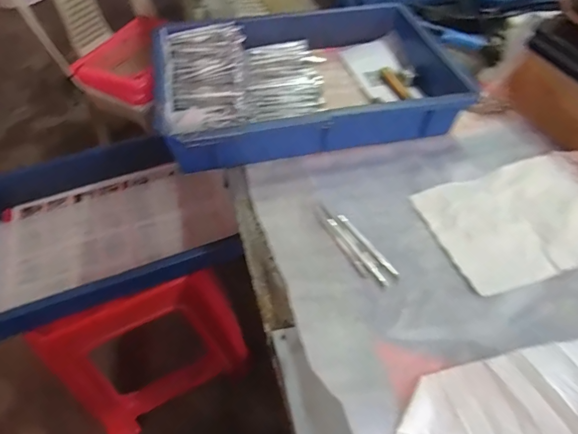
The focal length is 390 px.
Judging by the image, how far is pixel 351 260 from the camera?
0.45 m

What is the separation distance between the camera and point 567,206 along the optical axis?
1.587ft

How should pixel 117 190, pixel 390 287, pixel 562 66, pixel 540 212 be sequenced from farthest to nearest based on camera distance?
1. pixel 117 190
2. pixel 562 66
3. pixel 540 212
4. pixel 390 287

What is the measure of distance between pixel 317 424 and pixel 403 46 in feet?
2.08

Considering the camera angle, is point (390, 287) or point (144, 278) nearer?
point (390, 287)

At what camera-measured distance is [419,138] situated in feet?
1.87

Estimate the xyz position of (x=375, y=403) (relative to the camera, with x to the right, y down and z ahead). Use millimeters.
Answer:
(73, 158, 335)

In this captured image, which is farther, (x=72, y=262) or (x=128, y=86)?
(x=128, y=86)

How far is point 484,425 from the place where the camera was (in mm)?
346

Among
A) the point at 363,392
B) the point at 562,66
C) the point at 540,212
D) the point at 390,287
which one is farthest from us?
the point at 562,66

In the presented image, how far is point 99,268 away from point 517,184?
628 mm

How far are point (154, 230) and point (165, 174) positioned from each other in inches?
5.30

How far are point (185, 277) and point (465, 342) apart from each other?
0.43 metres

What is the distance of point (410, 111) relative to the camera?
52.1cm

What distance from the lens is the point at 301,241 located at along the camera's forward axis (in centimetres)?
45.7

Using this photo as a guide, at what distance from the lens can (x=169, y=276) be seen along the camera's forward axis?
60.2cm

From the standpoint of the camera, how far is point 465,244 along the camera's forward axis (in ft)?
1.53

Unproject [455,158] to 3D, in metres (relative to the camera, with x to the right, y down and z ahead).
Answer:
(0.235, -0.083, 0.554)

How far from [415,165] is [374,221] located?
0.12 m

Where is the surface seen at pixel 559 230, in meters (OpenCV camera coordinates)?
(0.319, 0.016, 0.467)

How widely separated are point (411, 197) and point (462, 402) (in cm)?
24.7

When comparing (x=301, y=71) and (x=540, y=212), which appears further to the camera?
(x=301, y=71)

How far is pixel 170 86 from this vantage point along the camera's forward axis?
54.8 centimetres
